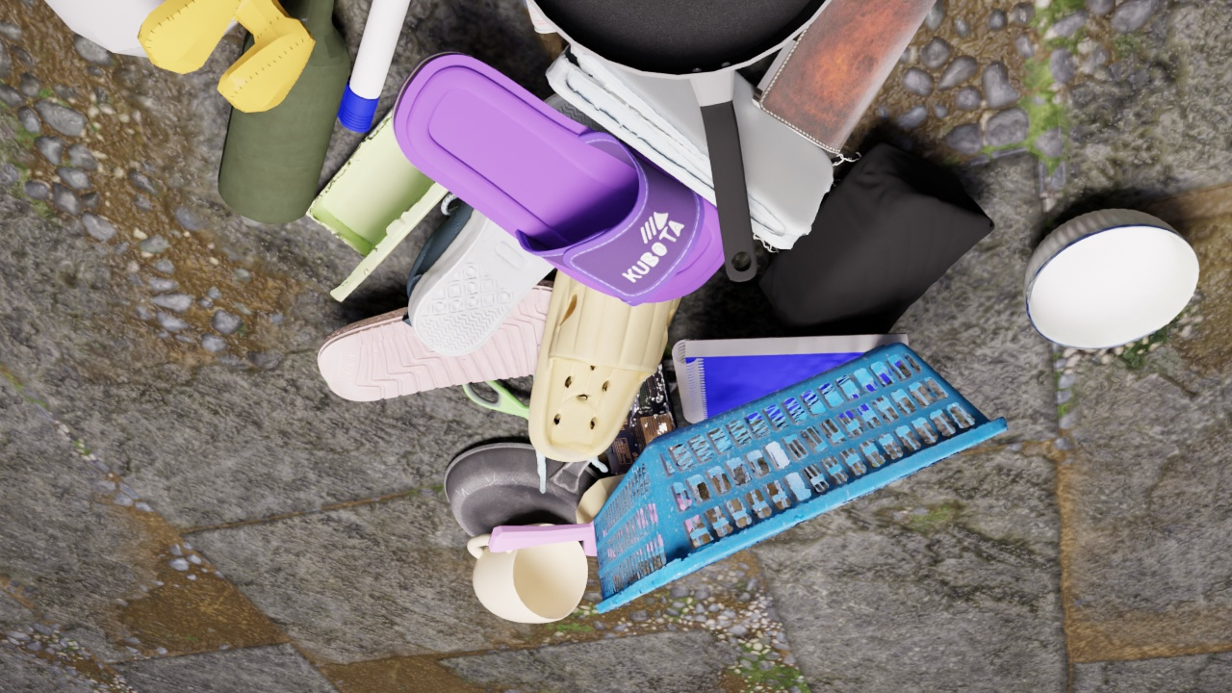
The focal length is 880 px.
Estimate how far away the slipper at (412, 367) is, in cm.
78.2
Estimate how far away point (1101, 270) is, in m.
0.652
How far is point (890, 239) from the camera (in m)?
0.629
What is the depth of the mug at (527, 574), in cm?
91.7
